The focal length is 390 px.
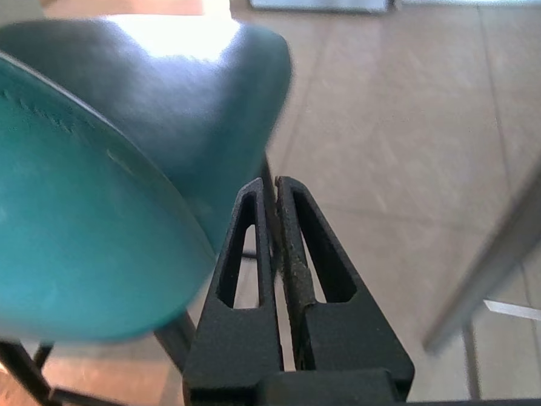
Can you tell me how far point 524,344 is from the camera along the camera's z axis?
2.652 ft

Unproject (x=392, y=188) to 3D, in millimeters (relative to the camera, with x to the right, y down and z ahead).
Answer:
(338, -40, 1098)

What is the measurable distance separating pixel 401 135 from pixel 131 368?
1003mm

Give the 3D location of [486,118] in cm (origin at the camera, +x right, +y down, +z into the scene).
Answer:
(68.7, -26.9, 127.1)

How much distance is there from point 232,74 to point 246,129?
0.073 m

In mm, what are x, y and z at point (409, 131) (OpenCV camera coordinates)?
(436, -227, 1249)

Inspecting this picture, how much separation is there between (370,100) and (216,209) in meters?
1.189

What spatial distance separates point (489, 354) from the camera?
79.9cm

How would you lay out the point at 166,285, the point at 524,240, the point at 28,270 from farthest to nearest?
the point at 524,240, the point at 166,285, the point at 28,270

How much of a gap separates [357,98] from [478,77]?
0.443 metres

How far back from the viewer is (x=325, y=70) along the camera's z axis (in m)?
1.502

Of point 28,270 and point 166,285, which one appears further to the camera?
point 166,285

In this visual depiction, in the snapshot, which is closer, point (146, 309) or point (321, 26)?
point (146, 309)

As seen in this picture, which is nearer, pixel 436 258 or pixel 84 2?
pixel 436 258

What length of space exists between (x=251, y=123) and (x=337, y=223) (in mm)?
724

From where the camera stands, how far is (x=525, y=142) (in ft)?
3.902

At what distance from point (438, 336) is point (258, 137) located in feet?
1.918

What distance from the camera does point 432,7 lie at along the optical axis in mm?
1760

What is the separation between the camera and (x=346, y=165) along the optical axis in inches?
45.94

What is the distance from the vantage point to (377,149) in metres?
1.203

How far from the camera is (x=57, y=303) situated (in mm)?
212

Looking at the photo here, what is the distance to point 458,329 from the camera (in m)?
0.681

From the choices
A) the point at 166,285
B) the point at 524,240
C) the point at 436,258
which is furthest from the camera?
the point at 436,258
